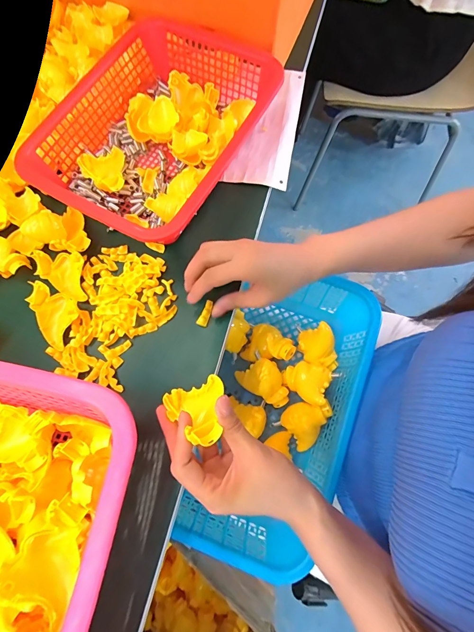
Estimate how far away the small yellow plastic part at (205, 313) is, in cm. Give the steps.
Endpoints: (212, 301), (199, 326)
Actual size ≈ 3.1 cm
Size in pixels = √((212 - 199)² + (326 - 301)²) = 28 px
Focal length ≈ 320 px
Depth = focal length · actual size / size in pixels = 320 · 3.1 / 28 = 35.4 cm
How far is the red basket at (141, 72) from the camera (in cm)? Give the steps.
Endpoints: (210, 31), (87, 215)
Actual size ≈ 27.3 cm
Size in pixels = √((210 - 87)² + (215 - 31)²) = 221 px
Depth = focal length · actual size / size in pixels = 320 · 27.3 / 221 = 39.5 cm
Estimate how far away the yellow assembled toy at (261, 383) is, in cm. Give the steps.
Endpoints: (257, 360), (282, 406)
Actual size ≈ 7.3 cm
Size in pixels = √((282 - 257)² + (406 - 360)²) = 52 px
Depth = focal length · actual size / size in pixels = 320 · 7.3 / 52 = 44.9 cm
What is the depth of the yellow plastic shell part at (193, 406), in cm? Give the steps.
Endpoints: (209, 375), (209, 446)
Actual size ≈ 6.4 cm
Size in pixels = 446 - 375 = 71 px
Depth = focal length · actual size / size in pixels = 320 · 6.4 / 71 = 28.8 cm
